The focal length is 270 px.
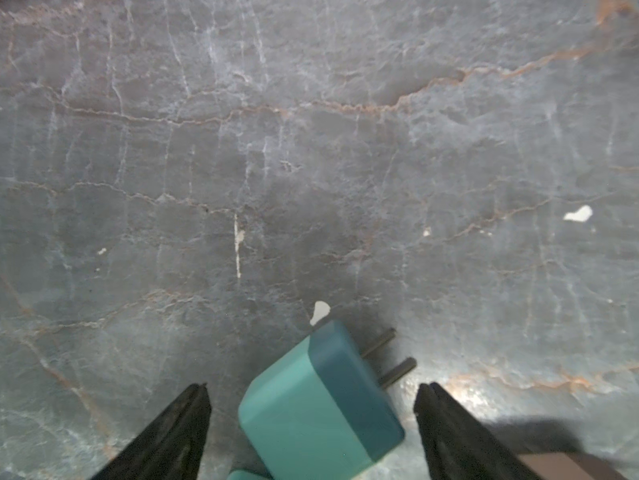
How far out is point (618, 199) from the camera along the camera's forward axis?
0.12 metres

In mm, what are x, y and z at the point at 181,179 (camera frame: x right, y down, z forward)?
(-60, -25, 115)

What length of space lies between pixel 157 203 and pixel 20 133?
0.07m

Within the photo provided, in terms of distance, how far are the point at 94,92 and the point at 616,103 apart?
0.737 feet

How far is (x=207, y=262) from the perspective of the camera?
0.376 ft

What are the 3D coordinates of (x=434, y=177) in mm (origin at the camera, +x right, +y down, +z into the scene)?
(49, -25, 117)

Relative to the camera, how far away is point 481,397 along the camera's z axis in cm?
11.5

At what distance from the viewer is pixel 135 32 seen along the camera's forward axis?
0.12m

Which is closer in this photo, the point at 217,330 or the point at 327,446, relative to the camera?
the point at 327,446

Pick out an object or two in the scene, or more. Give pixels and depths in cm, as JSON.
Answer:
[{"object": "tabletop", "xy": [305, 166], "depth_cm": 11.6}, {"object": "teal plug", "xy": [305, 424], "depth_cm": 9.1}]

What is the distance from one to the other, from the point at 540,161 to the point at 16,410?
249 millimetres

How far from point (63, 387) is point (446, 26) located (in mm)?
221

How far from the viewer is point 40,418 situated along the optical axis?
0.11m

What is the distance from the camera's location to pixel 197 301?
0.11 meters

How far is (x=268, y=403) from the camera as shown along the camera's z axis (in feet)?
0.30

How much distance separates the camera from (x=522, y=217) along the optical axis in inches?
4.60

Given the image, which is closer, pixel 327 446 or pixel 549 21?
pixel 327 446
